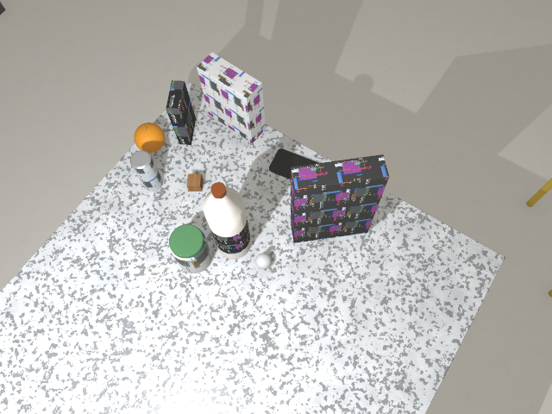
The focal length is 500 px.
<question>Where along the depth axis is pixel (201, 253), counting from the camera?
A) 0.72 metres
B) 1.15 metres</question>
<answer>B) 1.15 metres</answer>
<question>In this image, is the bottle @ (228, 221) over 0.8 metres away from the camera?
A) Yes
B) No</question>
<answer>A) Yes</answer>
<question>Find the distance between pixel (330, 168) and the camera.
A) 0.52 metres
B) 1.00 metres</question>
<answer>B) 1.00 metres</answer>
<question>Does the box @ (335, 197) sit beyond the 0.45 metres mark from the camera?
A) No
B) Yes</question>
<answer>B) Yes</answer>
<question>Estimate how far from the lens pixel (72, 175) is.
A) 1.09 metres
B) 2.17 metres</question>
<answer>B) 2.17 metres</answer>
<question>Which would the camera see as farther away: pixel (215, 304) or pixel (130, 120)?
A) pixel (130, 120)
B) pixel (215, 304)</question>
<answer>A) pixel (130, 120)</answer>
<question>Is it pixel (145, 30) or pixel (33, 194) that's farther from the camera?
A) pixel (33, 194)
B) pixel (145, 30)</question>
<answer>B) pixel (145, 30)</answer>
